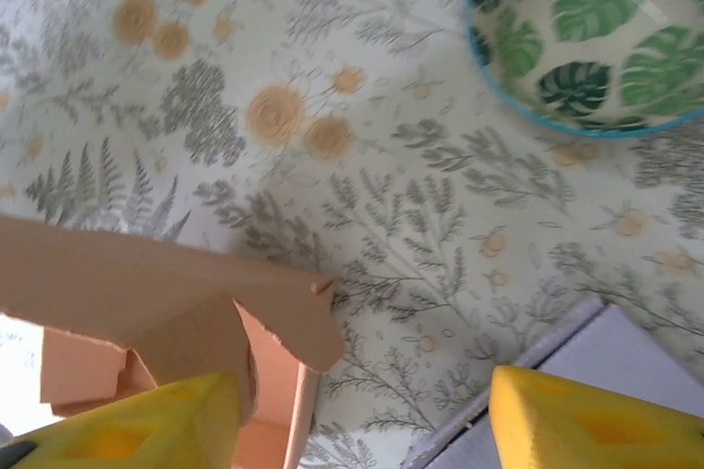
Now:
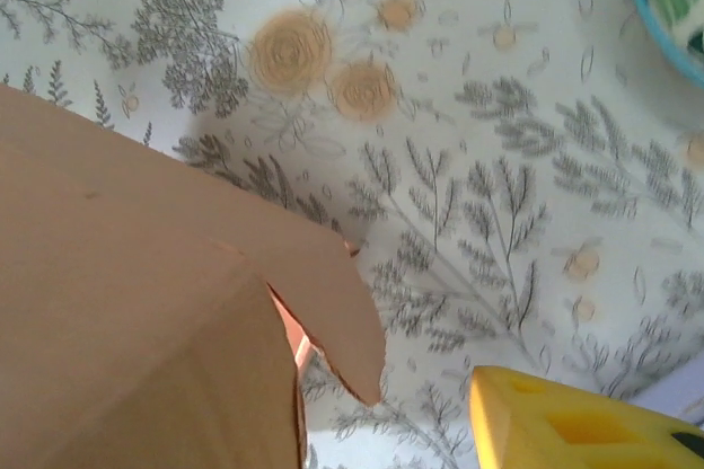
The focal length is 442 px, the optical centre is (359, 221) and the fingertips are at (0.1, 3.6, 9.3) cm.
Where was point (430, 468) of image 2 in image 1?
[400, 415]
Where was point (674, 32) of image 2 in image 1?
[518, 82]
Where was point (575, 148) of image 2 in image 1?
[479, 163]
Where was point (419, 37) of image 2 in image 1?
[363, 97]
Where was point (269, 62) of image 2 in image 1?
[259, 123]
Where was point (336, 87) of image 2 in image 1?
[308, 136]
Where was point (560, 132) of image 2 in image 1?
[467, 153]
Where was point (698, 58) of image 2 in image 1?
[542, 96]
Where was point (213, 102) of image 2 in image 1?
[221, 156]
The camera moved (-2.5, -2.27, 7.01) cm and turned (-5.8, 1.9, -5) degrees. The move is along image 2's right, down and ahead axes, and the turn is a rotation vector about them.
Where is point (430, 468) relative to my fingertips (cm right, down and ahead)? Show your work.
Match in image 1: (400, 415)
Lens distortion: small
With the camera's turn undone = (400, 415) rotated by (5.8, -1.9, 5) degrees = (370, 366)
Shift in y = 366 - 468 = -102 px
Pixels from centre = 366 - 221 = 145 px
Depth = (focal length * move down - pixels from centre * move ahead) / shift = (442 * (-2.27) - 145 * 7.01) / (-102) = (-1003.34 - 1016.45) / (-102) = -2019.79 / (-102) = 19.8 cm
Right of the camera = (x - centre x) * depth / focal length = (430 - 359) * 19.8 / 442 = 3.2 cm
Down from the camera = (y - centre y) * depth / focal length = (468 - 221) * 19.8 / 442 = 11.1 cm
From the fingertips = (right, down, depth) - fingertips = (3.2, 11.1, 19.8) - (0.1, 3.6, 9.3) = (3.1, 7.5, 10.5) cm
Would the fingertips close on that exact spot? no
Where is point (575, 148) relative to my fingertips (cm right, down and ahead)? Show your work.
Match in image 1: (479, 163)
Lens distortion: small
With the camera's turn undone = (479, 163) rotated by (5.8, -1.9, 5) degrees = (472, 128)
Shift in x = 472 - 575 = -103 px
Pixels from centre = 472 - 359 = 113 px
Depth = (focal length * move right - pixels from centre * move ahead) / shift = (442 * (-2.5) - 113 * 7.01) / (-103) = (-1105 - 792.13) / (-103) = -1897.13 / (-103) = 18.4 cm
Right of the camera = (x - centre x) * depth / focal length = (575 - 359) * 18.4 / 442 = 9.0 cm
Down from the camera = (y - centre y) * depth / focal length = (148 - 221) * 18.4 / 442 = -3.0 cm
From the fingertips = (right, down, depth) - fingertips = (9.0, -3.0, 18.4) - (0.1, 3.6, 9.3) = (8.9, -6.6, 9.1) cm
Would the fingertips close on that exact spot? no
